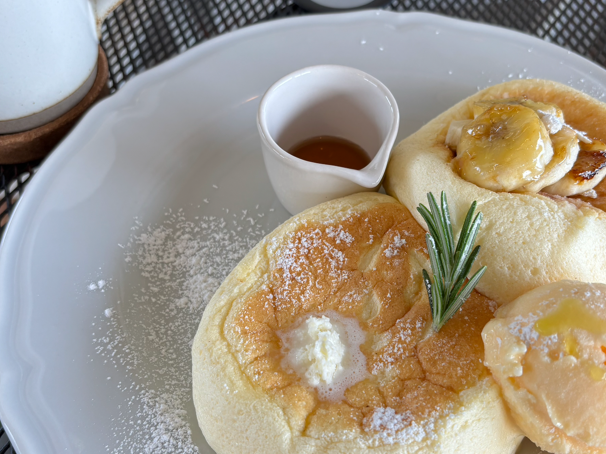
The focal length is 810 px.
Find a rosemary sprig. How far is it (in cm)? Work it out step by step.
Pixel: (449, 259)
Edges: (439, 330), (443, 191)
Apparent size = sqrt((443 - 439)^2 + (330 - 191)^2) = 139 px
Actual size ≈ 4.6 cm
Depth = focal length * actual size / apparent size = 810 * 4.6 / 139 = 26.8 cm
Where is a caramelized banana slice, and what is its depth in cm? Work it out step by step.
Pixel: (503, 148)
Edges: (454, 165), (547, 131)
Apparent size = sqrt((547 - 454)^2 + (165 - 131)^2) = 99 px
Actual size ≈ 3.5 cm
Depth = focal length * actual size / apparent size = 810 * 3.5 / 99 = 28.6 cm
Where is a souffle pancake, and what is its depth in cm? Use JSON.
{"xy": [350, 373], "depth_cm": 27.0}
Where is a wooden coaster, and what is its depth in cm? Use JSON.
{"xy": [15, 141], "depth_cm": 34.8}
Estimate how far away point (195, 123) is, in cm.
36.7
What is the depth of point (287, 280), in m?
0.287
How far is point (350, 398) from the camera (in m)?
0.265
